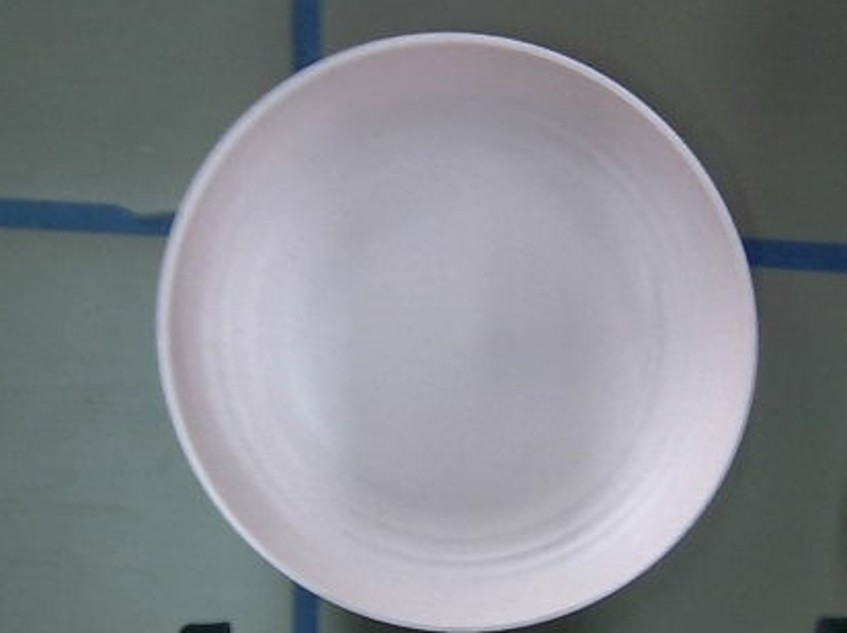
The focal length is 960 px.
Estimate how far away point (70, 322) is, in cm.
34.0
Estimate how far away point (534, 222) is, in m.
0.328
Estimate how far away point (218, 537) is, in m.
0.360
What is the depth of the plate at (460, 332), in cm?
31.7
